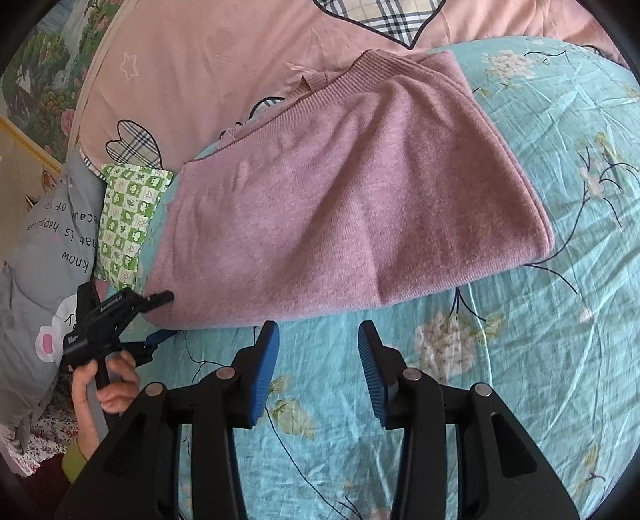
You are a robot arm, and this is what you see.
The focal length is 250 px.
What depth would a depth sensor at the camera report for pixel 145,200? Round it. Say it as you would aloud. Forty-seven centimetres.
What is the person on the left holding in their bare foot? It's a hand, holding a black device.
Would pixel 479,327 be more than 30 centimetres from the camera in this shot? Yes or no? No.
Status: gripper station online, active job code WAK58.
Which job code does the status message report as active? The active job code is WAK58.
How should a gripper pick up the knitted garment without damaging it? Pinch a folded edge gently and lift slowly so the knit doesn't stretch or snag.
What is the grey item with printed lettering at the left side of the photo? It looks like a grey pillow or cushion with words printed on it.
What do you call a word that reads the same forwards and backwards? A palindrome
